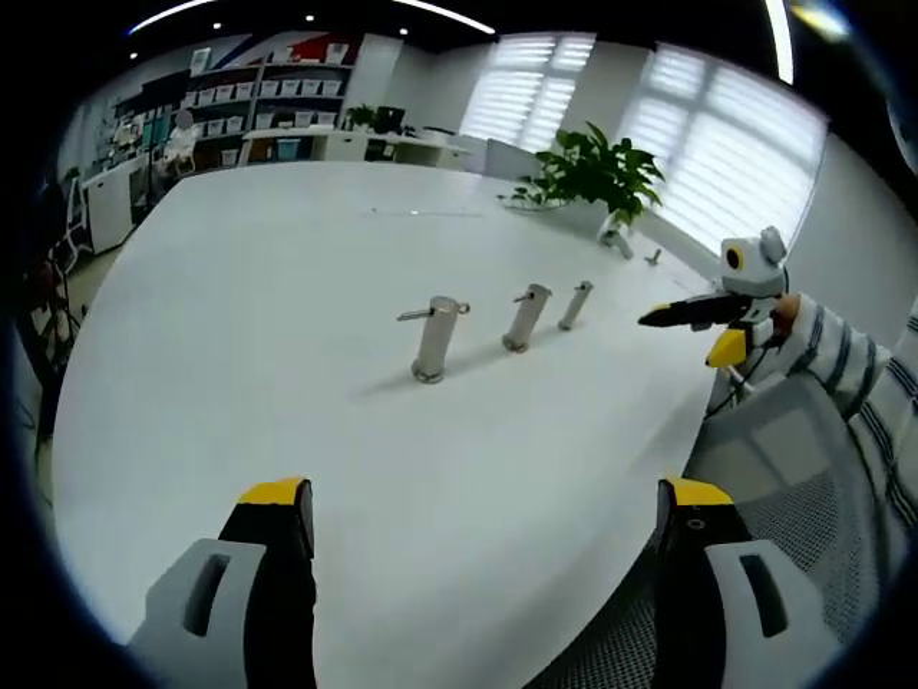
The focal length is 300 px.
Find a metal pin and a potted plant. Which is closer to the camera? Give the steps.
Metal pin: at (537, 294), depth ≈ 25.1 cm
Potted plant: at (591, 171), depth ≈ 73.6 cm
Comparison: 25.1 < 73.6
Closer: metal pin
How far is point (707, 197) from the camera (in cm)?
158.8
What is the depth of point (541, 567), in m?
0.142
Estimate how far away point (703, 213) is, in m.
1.655
